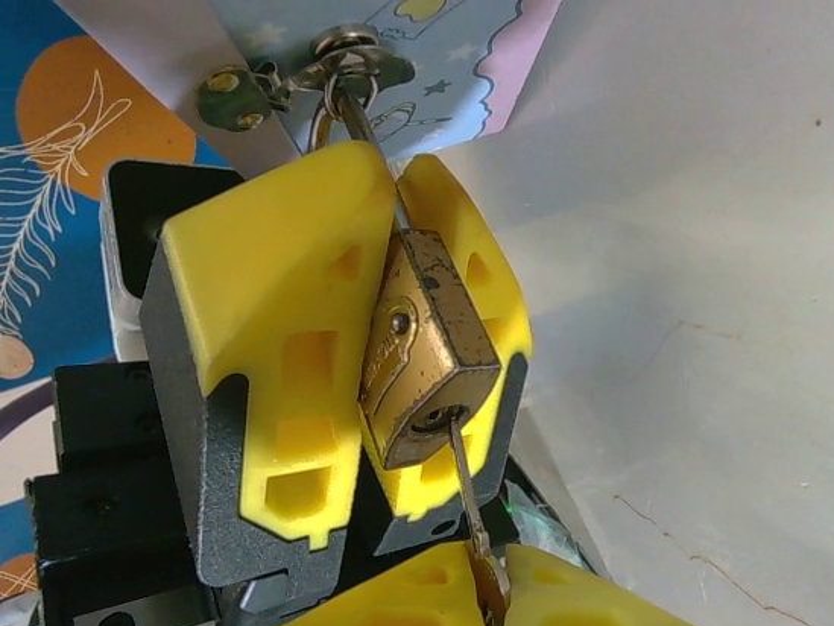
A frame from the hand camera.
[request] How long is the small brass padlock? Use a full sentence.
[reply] Judging from the image, the small brass padlock is about 3.0 cm long.
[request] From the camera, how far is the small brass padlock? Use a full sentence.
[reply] By my estimate, the small brass padlock is 8.1 cm from the camera.
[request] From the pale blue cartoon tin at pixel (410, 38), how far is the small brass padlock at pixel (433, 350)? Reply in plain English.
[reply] Straight-line distance, the pale blue cartoon tin to the small brass padlock: 6.4 cm.
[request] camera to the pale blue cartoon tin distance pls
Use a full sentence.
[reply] From where the picture was taken, the pale blue cartoon tin is about 10.9 cm away.
